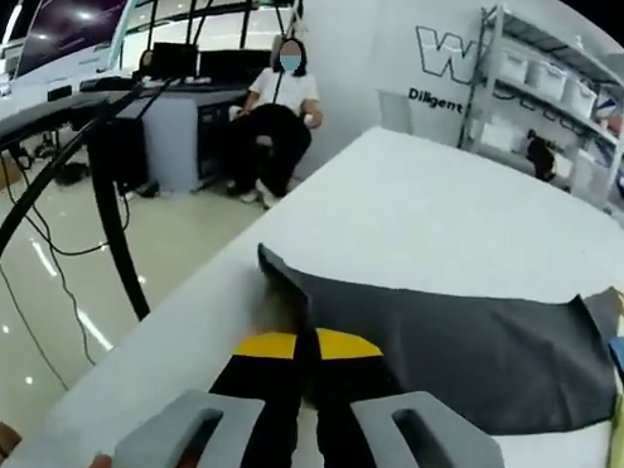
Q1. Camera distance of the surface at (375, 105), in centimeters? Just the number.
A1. 217.3

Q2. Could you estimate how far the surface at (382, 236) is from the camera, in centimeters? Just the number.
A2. 25.0

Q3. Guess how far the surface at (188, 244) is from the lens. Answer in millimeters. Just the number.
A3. 1397

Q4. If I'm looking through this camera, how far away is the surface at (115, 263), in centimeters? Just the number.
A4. 35.4

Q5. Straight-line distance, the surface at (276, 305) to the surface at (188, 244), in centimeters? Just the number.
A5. 140.6

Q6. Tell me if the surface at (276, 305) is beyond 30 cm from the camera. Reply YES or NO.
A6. NO

